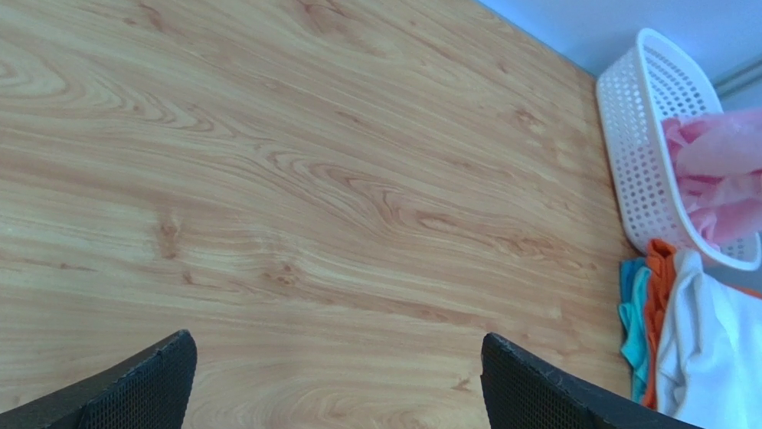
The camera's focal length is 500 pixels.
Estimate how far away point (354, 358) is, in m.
0.398
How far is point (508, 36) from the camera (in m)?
0.672
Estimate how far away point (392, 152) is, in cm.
48.6
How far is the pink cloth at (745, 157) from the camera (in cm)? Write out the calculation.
Real size ~ 15.5 cm
Edge pixels: (741, 111), (753, 232)
Size in pixels = sqrt((753 - 741)**2 + (232 - 111)**2) = 122 px
Distance = focal length * real size / size in pixels = 500 * 15.5 / 122 = 63.5 cm
